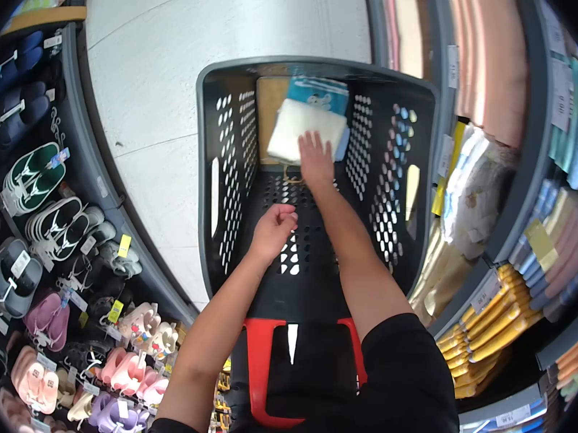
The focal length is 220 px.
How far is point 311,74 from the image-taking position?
1.828 ft

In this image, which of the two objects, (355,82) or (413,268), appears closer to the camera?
(413,268)

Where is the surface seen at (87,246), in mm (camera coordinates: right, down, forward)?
(-1023, 143, 773)

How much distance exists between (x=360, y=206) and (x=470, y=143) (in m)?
0.378

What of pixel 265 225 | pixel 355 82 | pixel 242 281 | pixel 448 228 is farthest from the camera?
pixel 355 82

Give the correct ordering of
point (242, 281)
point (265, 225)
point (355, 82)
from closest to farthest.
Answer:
point (242, 281), point (265, 225), point (355, 82)

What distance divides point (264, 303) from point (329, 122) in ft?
1.619

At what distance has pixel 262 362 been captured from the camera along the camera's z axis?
1.121 ft

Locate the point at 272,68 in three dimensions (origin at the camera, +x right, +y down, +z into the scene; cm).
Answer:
(-4.7, -44.1, 55.2)

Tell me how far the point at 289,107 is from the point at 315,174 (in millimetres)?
205

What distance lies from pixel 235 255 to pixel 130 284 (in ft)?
3.591

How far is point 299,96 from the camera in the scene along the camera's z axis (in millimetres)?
600

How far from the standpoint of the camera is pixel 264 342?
0.370 metres

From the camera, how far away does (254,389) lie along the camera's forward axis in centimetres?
30.4

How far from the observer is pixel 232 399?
0.409 meters

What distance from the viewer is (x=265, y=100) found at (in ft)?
2.217

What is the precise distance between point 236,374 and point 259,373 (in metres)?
0.199

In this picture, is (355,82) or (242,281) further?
(355,82)

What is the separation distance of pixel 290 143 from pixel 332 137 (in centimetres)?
12.0

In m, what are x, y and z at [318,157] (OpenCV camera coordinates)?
(0.080, -0.160, 0.579)

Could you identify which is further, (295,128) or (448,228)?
(295,128)

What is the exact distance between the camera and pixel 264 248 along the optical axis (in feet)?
1.239

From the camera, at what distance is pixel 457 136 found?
1.179ft
